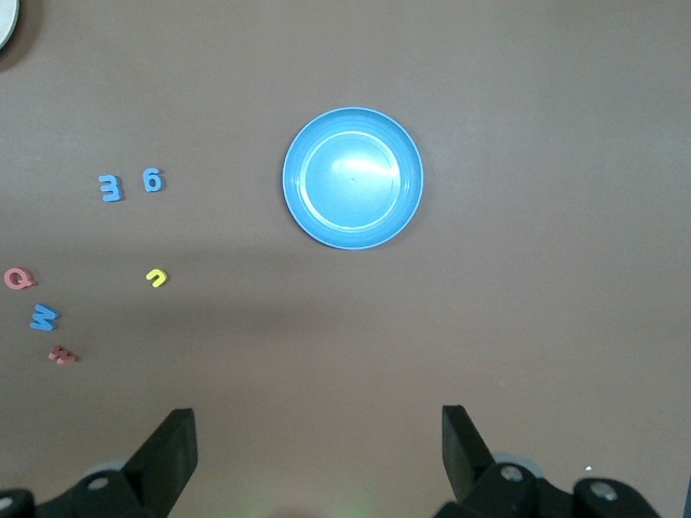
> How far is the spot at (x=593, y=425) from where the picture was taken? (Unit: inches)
26.9 inches
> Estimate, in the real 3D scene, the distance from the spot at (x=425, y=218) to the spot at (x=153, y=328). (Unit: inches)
17.5 inches
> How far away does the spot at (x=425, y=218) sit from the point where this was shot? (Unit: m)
0.621 metres
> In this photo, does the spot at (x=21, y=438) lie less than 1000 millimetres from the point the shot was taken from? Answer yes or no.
yes
